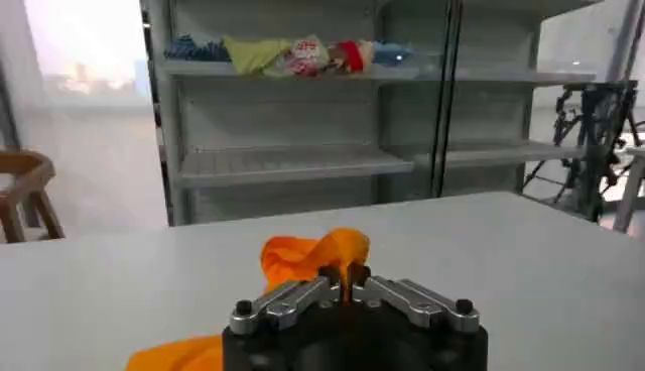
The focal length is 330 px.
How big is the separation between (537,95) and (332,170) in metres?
1.50

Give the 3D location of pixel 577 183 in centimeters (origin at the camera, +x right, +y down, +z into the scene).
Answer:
(147.2, -3.3, 190.7)

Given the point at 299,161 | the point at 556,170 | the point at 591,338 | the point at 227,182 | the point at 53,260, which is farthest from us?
the point at 556,170

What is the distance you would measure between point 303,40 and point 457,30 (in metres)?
0.53

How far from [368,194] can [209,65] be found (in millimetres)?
976

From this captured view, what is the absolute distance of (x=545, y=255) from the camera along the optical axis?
509mm

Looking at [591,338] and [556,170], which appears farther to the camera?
[556,170]

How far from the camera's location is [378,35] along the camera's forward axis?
152.7 centimetres

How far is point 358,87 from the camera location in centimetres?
156.3

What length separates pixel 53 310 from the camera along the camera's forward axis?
1.222 feet

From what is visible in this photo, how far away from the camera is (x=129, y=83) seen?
4.820ft

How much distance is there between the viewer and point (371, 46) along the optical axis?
115.0cm

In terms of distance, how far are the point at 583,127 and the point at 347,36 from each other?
4.783ft

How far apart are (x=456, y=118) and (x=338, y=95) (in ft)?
2.24

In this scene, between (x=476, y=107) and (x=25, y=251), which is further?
(x=476, y=107)

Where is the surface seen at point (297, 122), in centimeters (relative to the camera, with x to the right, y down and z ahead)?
(-11.8, -30.8, 152.6)

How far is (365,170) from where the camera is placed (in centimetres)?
128.3

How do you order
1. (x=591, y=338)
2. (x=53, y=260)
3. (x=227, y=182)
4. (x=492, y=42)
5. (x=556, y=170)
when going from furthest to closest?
(x=556, y=170)
(x=492, y=42)
(x=227, y=182)
(x=53, y=260)
(x=591, y=338)

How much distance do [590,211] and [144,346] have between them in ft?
6.81

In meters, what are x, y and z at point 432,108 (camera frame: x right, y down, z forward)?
(0.405, -0.302, 1.233)

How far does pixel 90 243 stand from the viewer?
1.727 ft

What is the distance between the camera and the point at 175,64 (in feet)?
3.33
